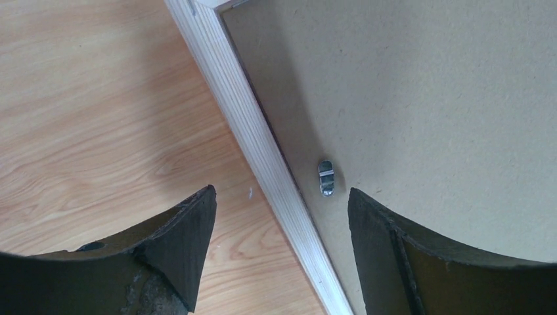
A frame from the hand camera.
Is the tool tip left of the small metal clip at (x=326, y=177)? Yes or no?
yes

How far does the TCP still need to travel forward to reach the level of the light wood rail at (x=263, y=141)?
about 1.8 cm

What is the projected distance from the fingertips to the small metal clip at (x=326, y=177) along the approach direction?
about 1.2 cm

